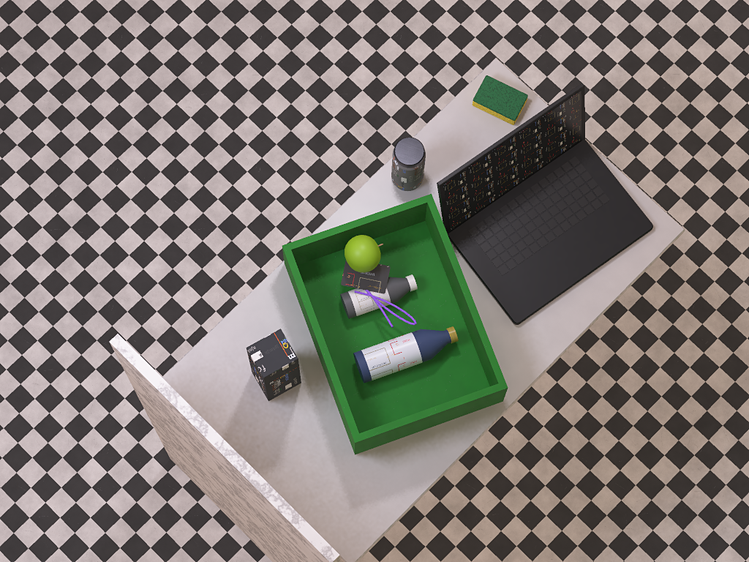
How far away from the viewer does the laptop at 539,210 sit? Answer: 3.69 m.
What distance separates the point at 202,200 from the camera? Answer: Its depth is about 4.42 m.
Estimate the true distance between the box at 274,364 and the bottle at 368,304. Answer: About 0.28 m apart.
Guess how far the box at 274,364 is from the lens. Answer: Somewhere near 3.41 m.
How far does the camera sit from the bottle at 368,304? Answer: I'd say 3.60 m.
